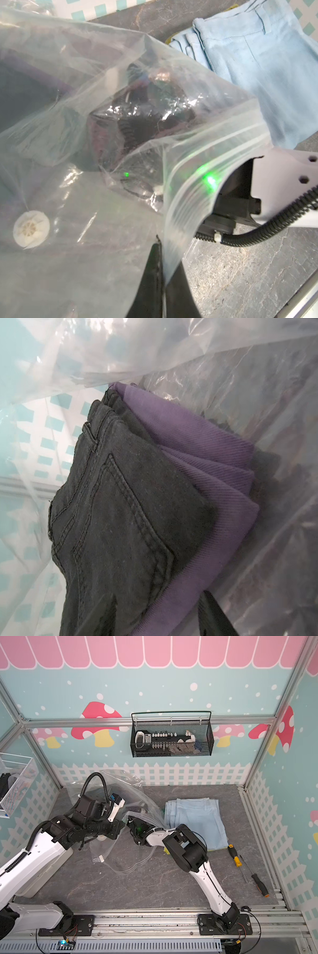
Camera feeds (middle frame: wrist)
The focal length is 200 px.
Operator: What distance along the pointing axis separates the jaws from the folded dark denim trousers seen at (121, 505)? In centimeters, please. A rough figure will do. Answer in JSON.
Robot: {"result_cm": 7}
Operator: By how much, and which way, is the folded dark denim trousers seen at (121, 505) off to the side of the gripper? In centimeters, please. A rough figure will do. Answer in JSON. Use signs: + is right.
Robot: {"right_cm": -3}
